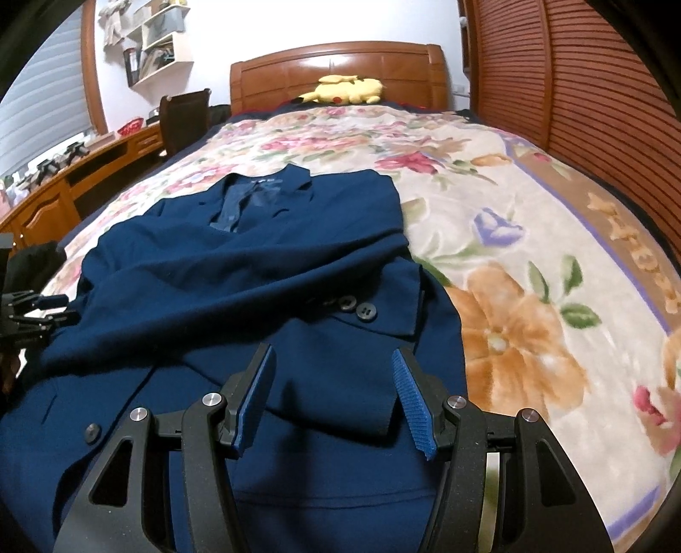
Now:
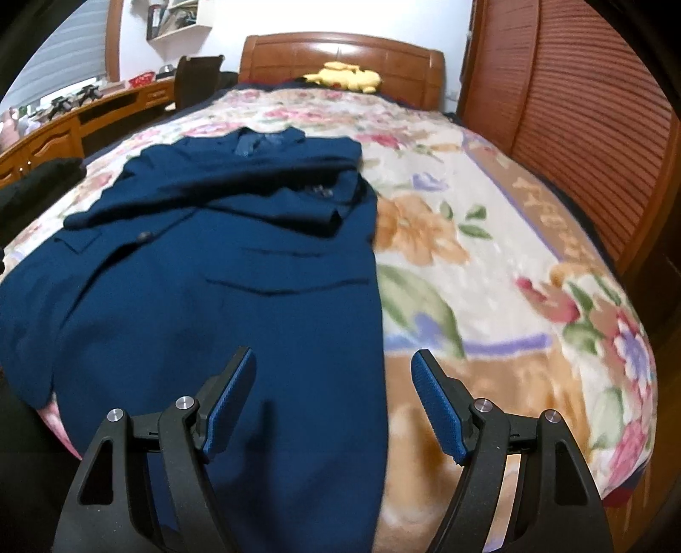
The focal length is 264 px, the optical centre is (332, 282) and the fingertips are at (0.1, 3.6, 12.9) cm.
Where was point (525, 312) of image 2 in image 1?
[645, 460]
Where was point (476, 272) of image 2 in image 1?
[597, 411]
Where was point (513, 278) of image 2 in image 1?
[632, 394]
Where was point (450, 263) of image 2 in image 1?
[568, 409]
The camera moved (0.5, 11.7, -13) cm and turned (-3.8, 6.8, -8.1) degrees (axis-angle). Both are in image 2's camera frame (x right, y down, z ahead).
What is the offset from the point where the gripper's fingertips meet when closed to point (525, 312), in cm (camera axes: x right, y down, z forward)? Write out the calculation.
In image 1: (645, 460)
Lens distortion: too large to triangulate
Depth ≈ 19.8 cm
Right of the camera ≈ 18.2 cm
Down from the camera ≈ 2.8 cm
Offset = (right, down, depth) - fingertips = (18.2, 2.8, 19.8) - (0.1, 3.6, 12.9) = (18.1, -0.8, 6.9) cm
Would the fingertips close on that exact spot? no
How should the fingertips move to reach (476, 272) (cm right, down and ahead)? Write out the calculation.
In image 1: (597, 411)
Lens distortion: too large to triangulate
Depth ≈ 24.7 cm
Right of the camera ≈ 15.1 cm
Down from the camera ≈ -1.0 cm
Offset = (right, down, depth) - fingertips = (15.1, -1.0, 24.7) - (0.1, 3.6, 12.9) = (15.0, -4.6, 11.8) cm
Would the fingertips close on that exact spot? no
